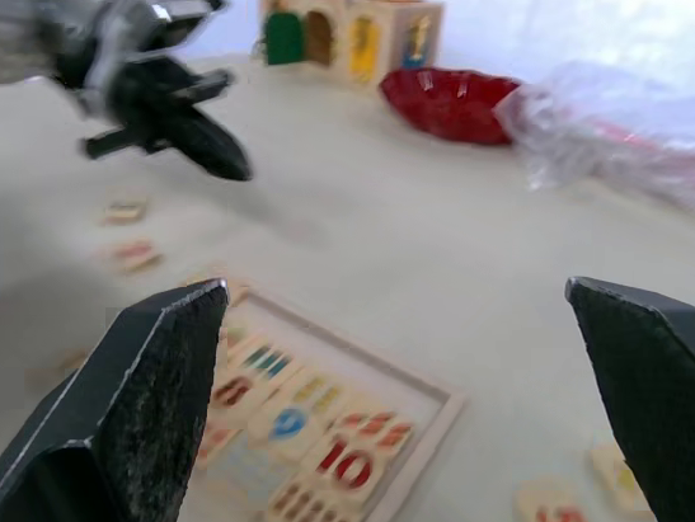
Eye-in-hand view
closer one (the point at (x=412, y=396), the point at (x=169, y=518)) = point at (x=169, y=518)
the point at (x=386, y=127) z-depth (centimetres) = 62.8
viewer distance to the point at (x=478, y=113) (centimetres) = 56.5
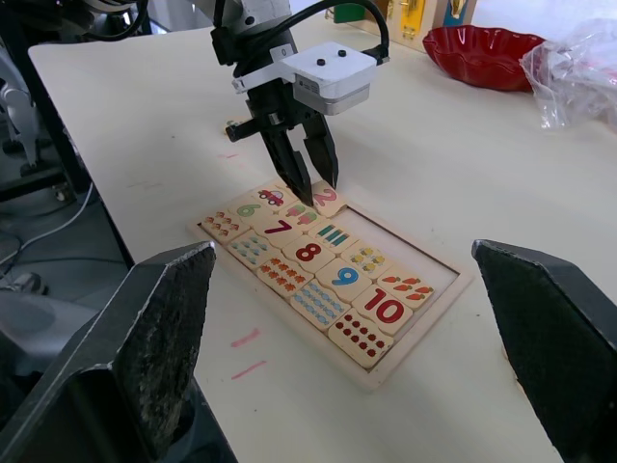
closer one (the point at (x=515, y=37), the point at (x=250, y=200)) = point at (x=250, y=200)
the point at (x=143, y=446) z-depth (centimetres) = 6.2
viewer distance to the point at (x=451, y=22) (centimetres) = 67.2
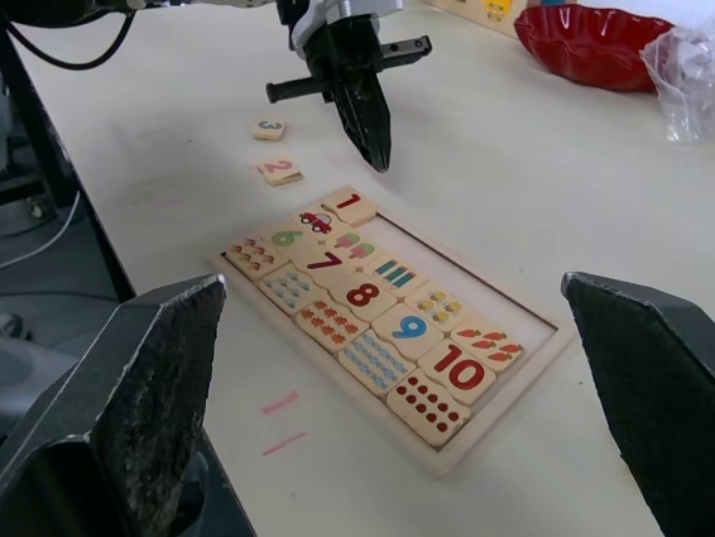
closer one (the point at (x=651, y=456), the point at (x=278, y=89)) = point at (x=651, y=456)
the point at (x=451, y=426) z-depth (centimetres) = 24.2
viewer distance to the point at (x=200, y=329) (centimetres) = 8.9
